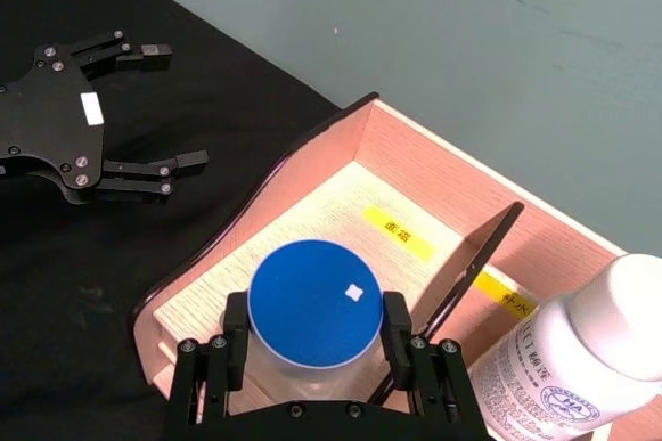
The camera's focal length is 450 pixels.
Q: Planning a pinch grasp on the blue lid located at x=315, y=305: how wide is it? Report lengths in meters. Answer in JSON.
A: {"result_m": 0.048}
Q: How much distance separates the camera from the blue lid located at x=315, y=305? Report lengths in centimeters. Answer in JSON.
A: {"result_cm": 15.8}
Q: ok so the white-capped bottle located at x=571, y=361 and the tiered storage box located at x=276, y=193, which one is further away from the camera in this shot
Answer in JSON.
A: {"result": "tiered storage box"}
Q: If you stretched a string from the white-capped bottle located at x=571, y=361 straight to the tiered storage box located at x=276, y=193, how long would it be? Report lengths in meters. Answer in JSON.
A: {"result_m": 0.155}
